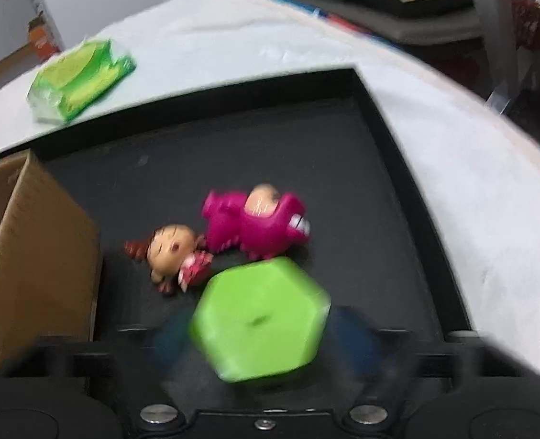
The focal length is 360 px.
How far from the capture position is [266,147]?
10.22 inches

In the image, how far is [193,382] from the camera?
167 mm

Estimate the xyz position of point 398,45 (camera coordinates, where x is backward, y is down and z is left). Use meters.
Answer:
(-0.402, -0.226, -0.167)

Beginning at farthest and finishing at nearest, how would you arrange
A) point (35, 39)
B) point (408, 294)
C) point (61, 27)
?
point (35, 39)
point (61, 27)
point (408, 294)

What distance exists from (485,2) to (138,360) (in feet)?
1.583

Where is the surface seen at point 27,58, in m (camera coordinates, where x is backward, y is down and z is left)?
(-1.756, -1.065, 1.584)

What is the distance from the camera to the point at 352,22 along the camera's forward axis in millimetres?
442

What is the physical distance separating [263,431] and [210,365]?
129 mm

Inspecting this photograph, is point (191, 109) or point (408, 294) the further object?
point (191, 109)

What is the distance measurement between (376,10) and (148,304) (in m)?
0.499

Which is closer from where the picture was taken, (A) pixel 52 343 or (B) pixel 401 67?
(A) pixel 52 343

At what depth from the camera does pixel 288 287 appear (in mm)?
135

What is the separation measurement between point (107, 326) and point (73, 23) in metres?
1.425

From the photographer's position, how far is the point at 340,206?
0.222m

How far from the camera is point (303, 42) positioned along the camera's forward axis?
0.369 metres

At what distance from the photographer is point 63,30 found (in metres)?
1.105

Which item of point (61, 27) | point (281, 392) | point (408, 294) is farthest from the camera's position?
point (61, 27)

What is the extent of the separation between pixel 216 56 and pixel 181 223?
246 millimetres

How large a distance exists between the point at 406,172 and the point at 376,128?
0.054m

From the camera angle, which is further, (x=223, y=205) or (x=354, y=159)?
(x=354, y=159)

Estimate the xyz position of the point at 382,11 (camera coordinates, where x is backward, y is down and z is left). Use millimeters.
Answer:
(-438, -303, -165)

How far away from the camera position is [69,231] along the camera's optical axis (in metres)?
0.167

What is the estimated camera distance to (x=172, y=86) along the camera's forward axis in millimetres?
355
